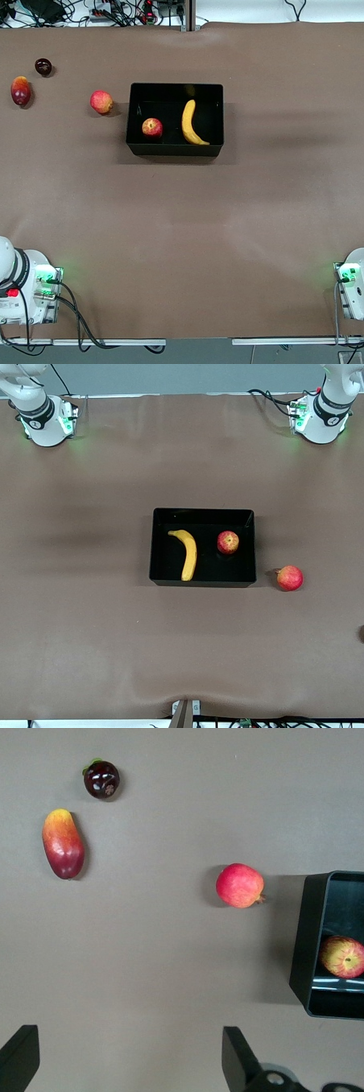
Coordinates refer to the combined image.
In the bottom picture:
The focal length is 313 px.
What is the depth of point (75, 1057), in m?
0.67
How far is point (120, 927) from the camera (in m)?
0.61
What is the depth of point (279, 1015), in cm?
62.4
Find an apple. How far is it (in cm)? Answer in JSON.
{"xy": [345, 957], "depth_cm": 52.3}
